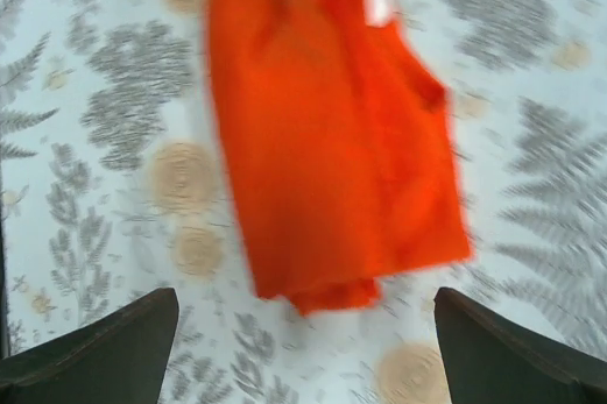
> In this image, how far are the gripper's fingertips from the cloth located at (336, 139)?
8.3 cm
